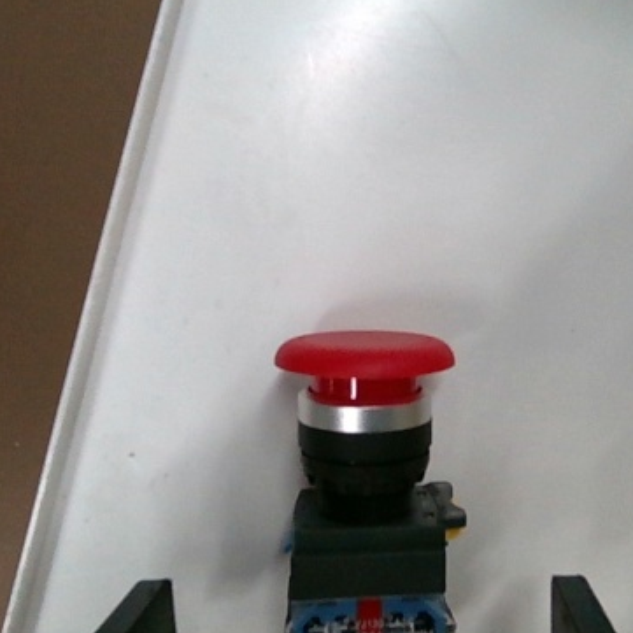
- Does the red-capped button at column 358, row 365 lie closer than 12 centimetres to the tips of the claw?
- yes
